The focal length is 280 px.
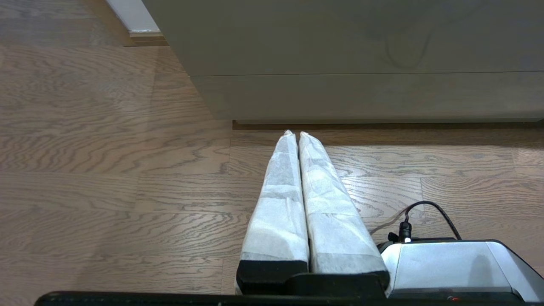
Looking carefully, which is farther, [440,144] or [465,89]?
[440,144]

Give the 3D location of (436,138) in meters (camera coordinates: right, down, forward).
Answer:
(0.540, -0.064, 0.910)

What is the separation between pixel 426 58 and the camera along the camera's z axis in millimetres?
539

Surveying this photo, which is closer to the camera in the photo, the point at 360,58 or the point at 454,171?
the point at 360,58

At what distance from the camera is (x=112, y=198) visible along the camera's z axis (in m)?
0.905

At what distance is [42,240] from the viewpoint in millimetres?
889

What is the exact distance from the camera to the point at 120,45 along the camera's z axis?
1.074 metres

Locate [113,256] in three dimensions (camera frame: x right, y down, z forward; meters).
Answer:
(-0.497, 0.309, 0.858)

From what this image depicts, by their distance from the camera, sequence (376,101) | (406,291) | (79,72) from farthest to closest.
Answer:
(79,72) → (376,101) → (406,291)

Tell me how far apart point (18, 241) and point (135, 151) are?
46.5 cm

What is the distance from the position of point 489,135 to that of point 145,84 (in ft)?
3.953

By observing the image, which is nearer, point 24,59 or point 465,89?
point 465,89

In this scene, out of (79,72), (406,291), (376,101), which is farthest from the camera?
(79,72)

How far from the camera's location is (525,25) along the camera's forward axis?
1.504ft

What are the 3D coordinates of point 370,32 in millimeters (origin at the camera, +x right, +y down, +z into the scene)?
(168, -216, 475)

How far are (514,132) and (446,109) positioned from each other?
0.340m

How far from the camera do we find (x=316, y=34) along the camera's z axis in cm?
48.3

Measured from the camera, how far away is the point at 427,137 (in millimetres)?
912

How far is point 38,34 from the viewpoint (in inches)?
43.60

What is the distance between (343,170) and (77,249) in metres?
0.885

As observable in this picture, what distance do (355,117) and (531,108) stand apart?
0.465m

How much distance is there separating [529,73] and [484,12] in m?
0.273

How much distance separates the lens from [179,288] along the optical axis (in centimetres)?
81.7
